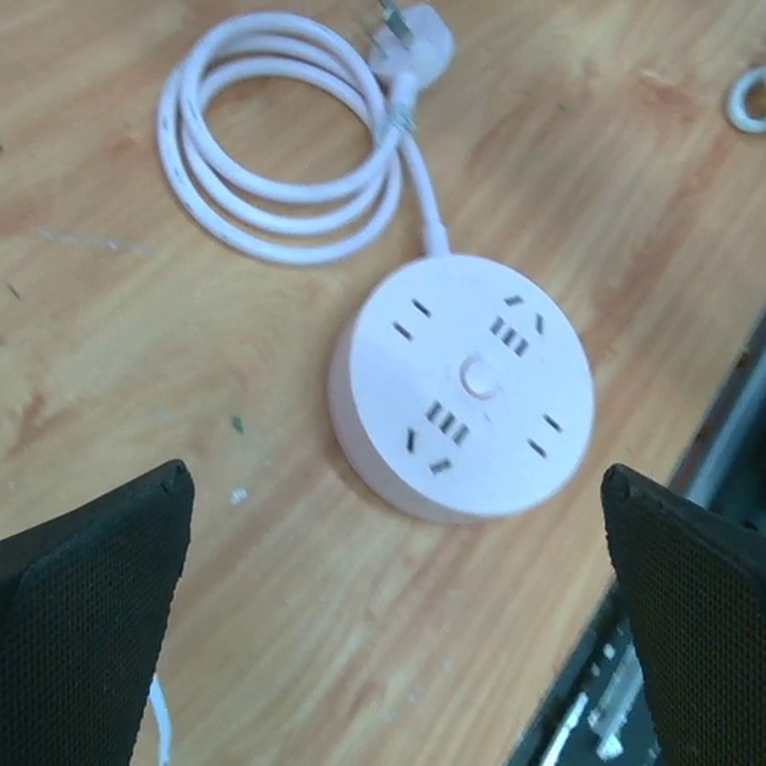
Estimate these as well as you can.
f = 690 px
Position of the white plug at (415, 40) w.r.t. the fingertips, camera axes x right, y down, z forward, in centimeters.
(0.9, -16.5, 13.8)
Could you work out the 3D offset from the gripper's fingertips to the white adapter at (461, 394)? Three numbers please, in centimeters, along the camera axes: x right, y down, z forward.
(2.4, -1.7, 10.1)
